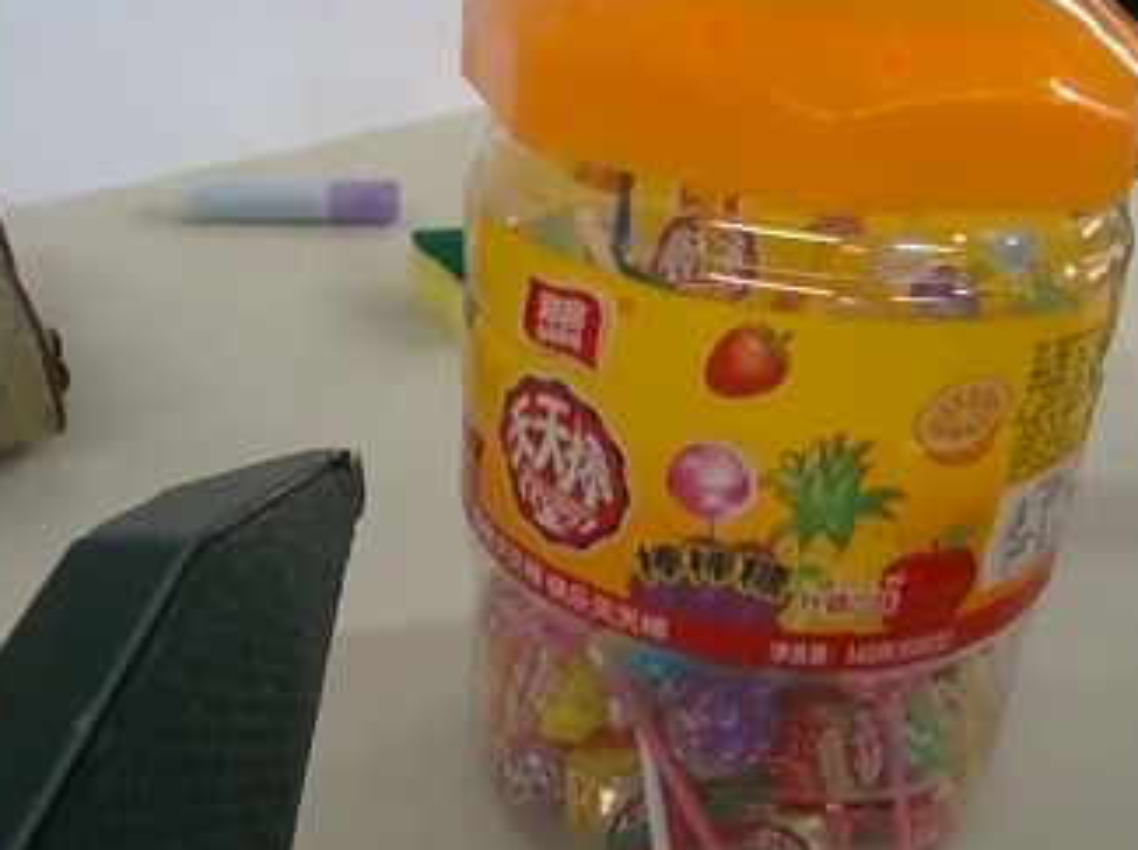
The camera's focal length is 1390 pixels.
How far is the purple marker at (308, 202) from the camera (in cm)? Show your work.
True size ≈ 9.2 cm
Endpoints: (180, 202), (397, 202)
Apparent size = 397 - 180 = 217 px
Depth = focal length · true size / apparent size = 1390 · 9.2 / 217 = 58.9 cm
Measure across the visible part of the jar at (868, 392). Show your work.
True size ≈ 10.9 cm
Endpoints: (467, 389), (1098, 394)
Apparent size = √((1098 - 467)² + (394 - 389)²) = 631 px
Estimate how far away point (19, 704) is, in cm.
6.4
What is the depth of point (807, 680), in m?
0.23
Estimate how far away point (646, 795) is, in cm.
25.3
